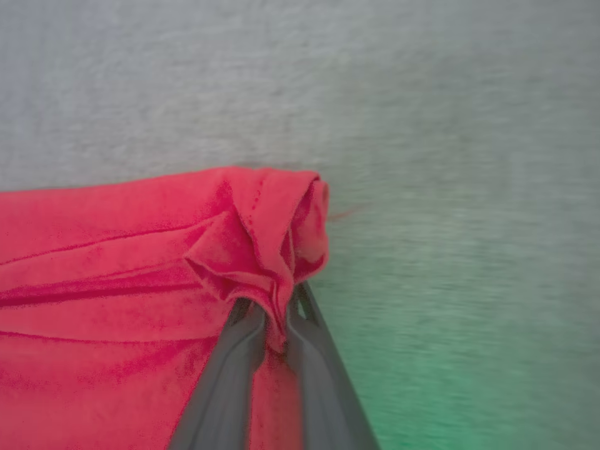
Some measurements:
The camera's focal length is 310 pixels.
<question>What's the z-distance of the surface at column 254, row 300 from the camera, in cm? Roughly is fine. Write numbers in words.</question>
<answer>nine centimetres</answer>
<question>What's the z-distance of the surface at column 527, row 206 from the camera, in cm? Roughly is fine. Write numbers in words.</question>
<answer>eleven centimetres</answer>
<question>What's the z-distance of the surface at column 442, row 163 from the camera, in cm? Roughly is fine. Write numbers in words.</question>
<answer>twelve centimetres</answer>
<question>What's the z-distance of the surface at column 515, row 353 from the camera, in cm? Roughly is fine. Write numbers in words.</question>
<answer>ten centimetres</answer>
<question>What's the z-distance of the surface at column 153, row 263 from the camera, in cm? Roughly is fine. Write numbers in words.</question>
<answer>eleven centimetres</answer>
